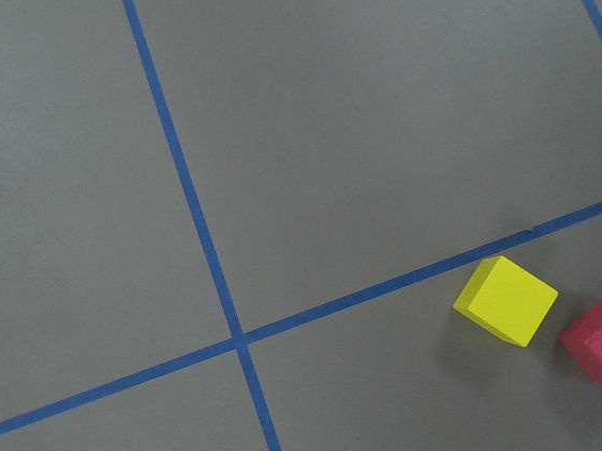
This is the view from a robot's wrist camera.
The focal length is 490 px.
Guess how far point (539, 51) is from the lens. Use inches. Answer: About 17.5 in.
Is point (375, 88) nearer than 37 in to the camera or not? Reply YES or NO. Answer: YES.
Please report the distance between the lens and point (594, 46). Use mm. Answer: About 442 mm.
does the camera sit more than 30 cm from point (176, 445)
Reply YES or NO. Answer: YES.
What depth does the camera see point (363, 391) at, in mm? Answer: About 419 mm.
